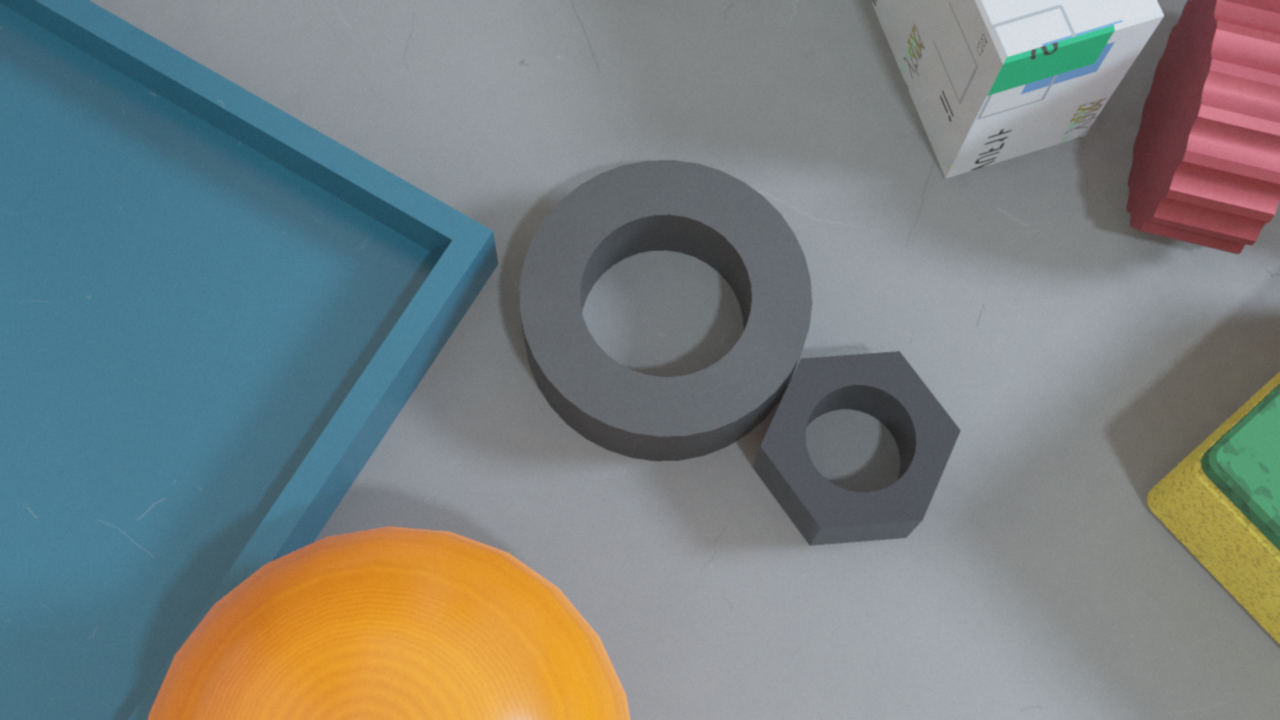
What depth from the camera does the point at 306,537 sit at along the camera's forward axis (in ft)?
1.007

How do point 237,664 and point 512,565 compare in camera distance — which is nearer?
point 237,664

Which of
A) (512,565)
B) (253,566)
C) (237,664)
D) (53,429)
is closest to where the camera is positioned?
(237,664)

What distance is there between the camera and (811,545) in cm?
31.5

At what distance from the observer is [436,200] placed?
0.315 m

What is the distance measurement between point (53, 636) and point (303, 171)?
99 mm

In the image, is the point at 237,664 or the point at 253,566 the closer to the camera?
the point at 237,664

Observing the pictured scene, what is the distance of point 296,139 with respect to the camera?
12.53 inches

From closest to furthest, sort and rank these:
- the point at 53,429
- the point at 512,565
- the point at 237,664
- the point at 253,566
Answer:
the point at 237,664, the point at 512,565, the point at 253,566, the point at 53,429

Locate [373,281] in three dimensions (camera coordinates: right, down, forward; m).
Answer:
(-0.052, -0.015, 0.326)

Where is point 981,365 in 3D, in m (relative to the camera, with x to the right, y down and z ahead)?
(0.067, 0.001, 0.327)

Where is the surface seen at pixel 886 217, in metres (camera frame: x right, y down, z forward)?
(0.050, -0.029, 0.336)

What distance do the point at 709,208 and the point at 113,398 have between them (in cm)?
11.9

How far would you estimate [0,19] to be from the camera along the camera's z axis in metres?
0.341

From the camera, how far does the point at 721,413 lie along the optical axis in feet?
0.995

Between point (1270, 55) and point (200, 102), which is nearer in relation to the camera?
point (1270, 55)

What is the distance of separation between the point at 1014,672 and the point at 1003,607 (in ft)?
0.040

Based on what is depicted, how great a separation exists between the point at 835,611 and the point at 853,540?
0.014 m

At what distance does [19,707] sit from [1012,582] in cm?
18.4

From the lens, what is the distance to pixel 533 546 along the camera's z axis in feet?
1.032

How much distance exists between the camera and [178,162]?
0.332 m

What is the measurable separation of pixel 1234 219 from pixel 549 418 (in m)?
0.133

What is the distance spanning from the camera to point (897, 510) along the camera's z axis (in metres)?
0.301
